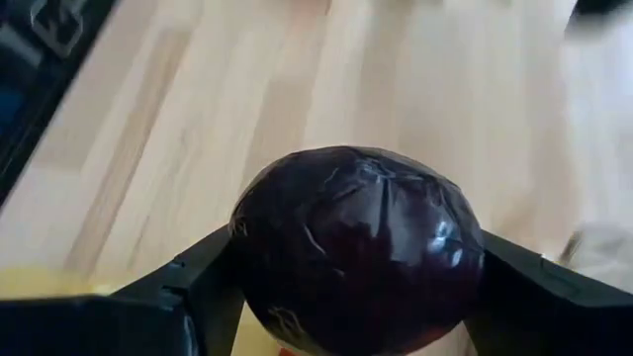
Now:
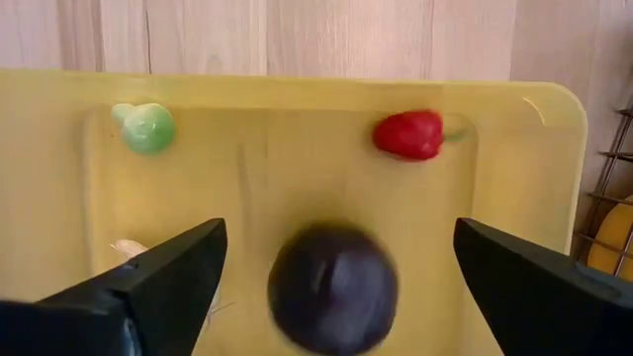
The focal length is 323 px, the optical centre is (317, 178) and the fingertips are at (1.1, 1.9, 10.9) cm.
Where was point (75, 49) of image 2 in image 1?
[80, 256]
